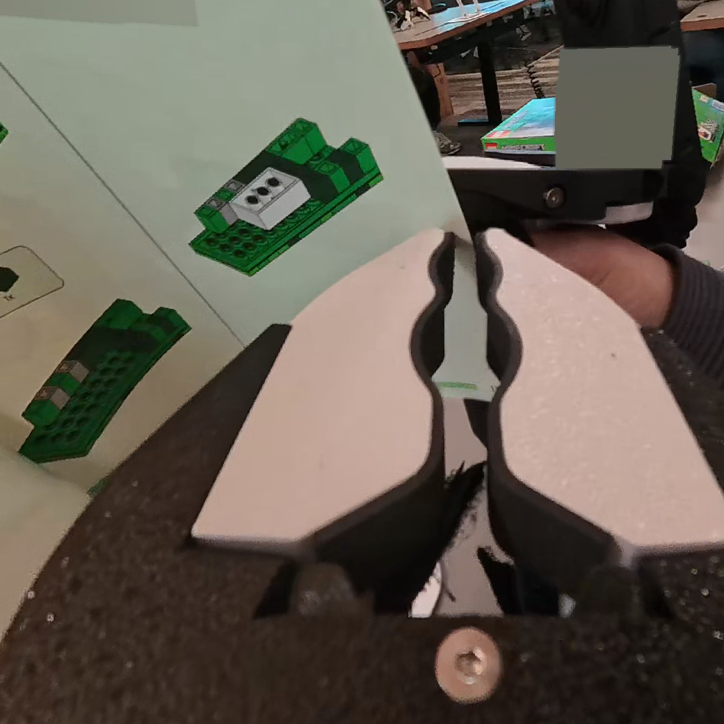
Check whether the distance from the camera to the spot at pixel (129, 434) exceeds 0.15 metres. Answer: yes
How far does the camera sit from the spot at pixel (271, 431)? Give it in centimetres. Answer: 8.2
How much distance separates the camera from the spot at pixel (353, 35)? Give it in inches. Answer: 4.2
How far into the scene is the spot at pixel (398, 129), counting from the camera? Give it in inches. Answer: 4.6
